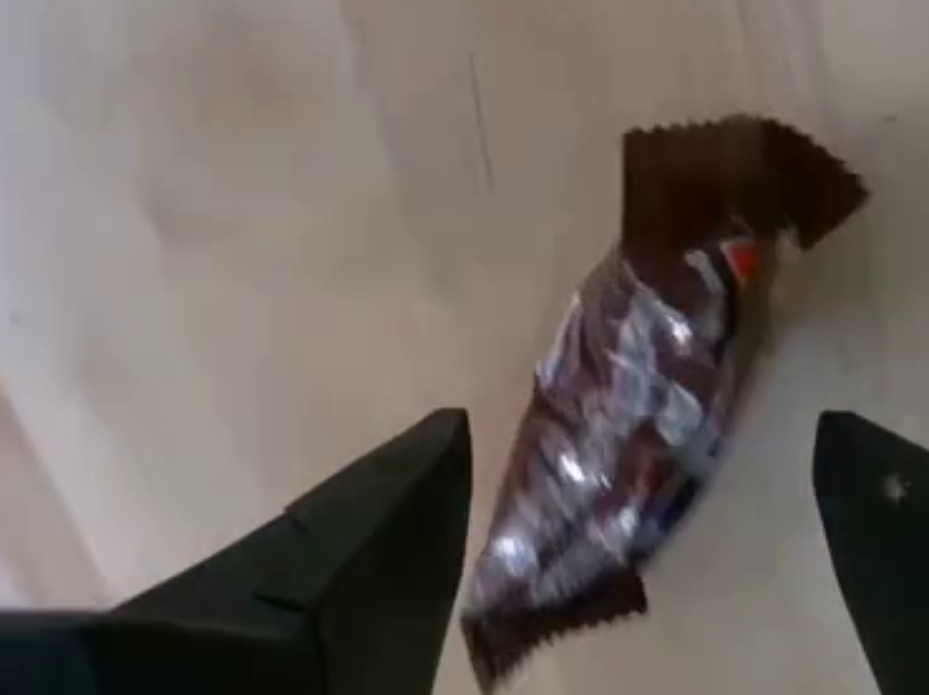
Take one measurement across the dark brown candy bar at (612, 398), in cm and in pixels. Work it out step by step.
Physical span ≈ 3.0 cm
Endpoints: (542, 360), (719, 456)
Apparent span = sqrt((719 - 542)^2 + (456 - 360)^2) = 201 px
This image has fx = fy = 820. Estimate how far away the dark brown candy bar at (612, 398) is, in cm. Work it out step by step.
Depth = focal length * physical span / apparent span = 820 * 3.0 / 201 = 12.2 cm
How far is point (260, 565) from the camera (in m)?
0.07
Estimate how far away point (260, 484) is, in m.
0.15
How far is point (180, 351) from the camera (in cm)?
14.7
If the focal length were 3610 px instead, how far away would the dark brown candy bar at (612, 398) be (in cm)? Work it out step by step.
Depth = focal length * physical span / apparent span = 3610 * 3.0 / 201 = 53.9 cm
